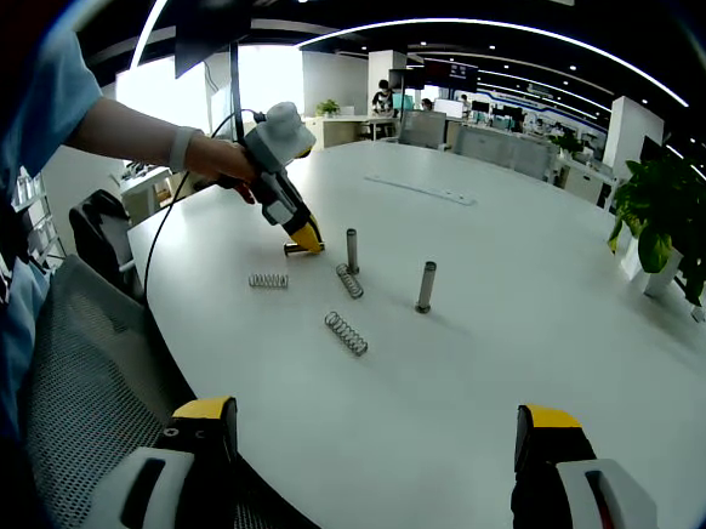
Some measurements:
Is pixel (295, 386) farther from the camera than pixel (369, 254), or is it the other way around?
pixel (369, 254)

For this image, is pixel (411, 364) less than 30 cm away from the camera? Reply YES or NO.
YES

Pixel (290, 467) nearer to the lens than pixel (420, 266)? Reply YES or NO.
YES

In terms of distance to the camera, which is greater: pixel (328, 89) or pixel (217, 100)?
pixel (328, 89)

What is the true 3D distance from pixel (328, 89) to pixel (420, 266)?
approx. 551.1 cm

